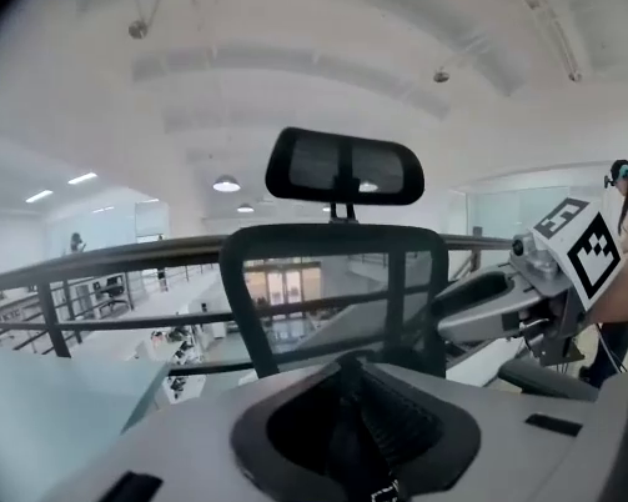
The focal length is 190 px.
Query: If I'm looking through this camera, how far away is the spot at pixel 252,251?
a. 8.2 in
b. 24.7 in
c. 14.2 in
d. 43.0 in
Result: c. 14.2 in
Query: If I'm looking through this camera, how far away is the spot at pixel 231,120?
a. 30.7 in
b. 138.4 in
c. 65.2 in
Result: b. 138.4 in
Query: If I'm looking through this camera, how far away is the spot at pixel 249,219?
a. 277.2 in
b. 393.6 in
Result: a. 277.2 in
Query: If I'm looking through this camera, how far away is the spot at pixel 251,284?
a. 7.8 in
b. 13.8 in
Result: b. 13.8 in
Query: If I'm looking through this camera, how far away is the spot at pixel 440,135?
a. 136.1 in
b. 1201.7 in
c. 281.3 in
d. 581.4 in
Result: a. 136.1 in
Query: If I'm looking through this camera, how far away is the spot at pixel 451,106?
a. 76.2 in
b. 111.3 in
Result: b. 111.3 in
